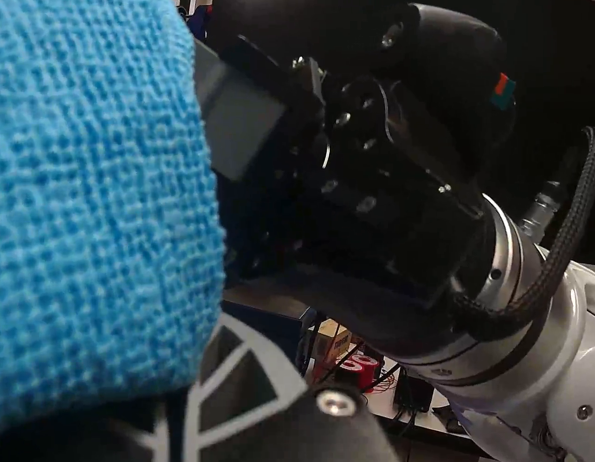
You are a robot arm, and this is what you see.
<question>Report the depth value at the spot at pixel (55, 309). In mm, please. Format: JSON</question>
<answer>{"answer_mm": 60}</answer>
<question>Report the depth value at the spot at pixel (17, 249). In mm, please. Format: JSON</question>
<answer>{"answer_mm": 56}</answer>
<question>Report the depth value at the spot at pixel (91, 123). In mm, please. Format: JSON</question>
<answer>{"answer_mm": 65}</answer>
